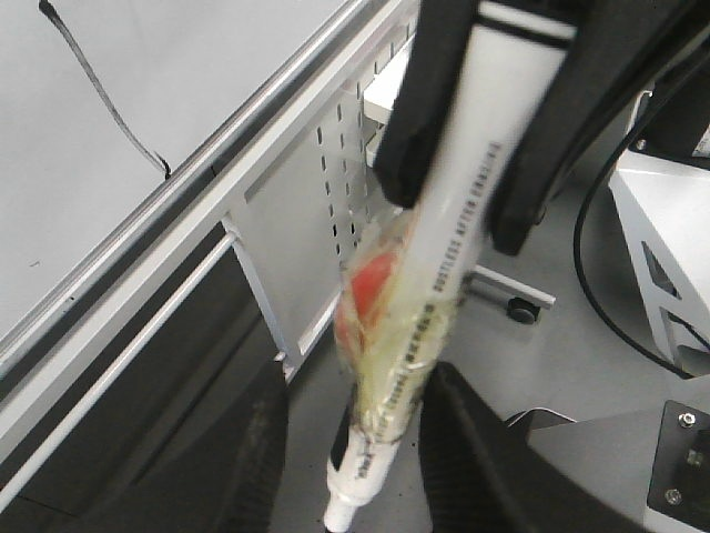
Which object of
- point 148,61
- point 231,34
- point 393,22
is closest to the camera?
point 148,61

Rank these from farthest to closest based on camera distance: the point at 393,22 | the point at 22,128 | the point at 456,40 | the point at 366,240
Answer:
the point at 393,22, the point at 22,128, the point at 366,240, the point at 456,40

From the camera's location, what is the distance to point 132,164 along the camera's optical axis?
0.361 meters

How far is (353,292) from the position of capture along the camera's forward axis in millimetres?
113

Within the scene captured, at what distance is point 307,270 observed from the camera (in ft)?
2.271

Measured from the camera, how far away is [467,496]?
0.090m

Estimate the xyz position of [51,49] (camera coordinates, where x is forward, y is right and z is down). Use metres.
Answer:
(0.286, -0.157, -0.101)

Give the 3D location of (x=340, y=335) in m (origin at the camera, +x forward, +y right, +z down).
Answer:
(0.117, -0.003, 0.020)

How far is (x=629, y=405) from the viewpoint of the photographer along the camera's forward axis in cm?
113.1

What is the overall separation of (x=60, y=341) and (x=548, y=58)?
384 mm

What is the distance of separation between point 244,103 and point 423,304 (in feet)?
1.232

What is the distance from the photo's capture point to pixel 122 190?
362mm

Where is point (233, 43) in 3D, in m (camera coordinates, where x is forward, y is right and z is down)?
(0.402, -0.089, -0.146)

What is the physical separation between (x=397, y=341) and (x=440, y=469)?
0.027 m

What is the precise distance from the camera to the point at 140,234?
388mm

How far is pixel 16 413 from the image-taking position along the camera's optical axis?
14.06 inches

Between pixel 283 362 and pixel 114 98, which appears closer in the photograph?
pixel 114 98

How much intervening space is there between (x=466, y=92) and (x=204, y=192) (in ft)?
1.260

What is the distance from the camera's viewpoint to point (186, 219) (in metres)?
0.432

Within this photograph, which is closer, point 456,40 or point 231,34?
point 456,40

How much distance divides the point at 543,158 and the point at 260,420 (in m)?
0.064

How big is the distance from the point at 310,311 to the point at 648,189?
43.9 centimetres

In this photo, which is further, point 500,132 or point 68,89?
point 68,89
